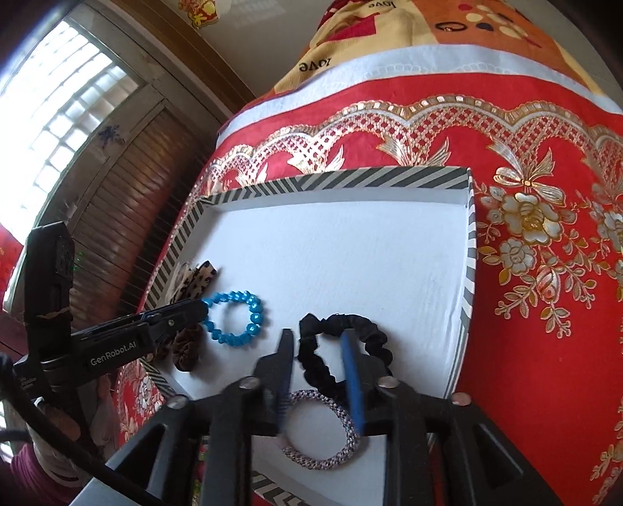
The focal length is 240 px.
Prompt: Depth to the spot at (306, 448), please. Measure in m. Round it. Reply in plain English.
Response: Around 0.13 m.

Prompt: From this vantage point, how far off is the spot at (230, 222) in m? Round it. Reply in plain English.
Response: The camera is 0.29 m from the spot at (230, 222).

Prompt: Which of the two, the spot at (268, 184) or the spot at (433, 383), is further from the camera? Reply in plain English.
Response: The spot at (268, 184), it's more distant.

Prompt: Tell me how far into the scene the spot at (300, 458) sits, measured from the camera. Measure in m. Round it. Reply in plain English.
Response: I'd say 0.12 m.

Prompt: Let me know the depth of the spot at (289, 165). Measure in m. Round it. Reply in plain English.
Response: That's 0.26 m.

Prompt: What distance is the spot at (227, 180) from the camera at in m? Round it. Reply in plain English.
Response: Roughly 0.34 m from the viewpoint.

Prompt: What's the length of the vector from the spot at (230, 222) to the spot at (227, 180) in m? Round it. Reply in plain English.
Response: Estimated: 0.10 m.

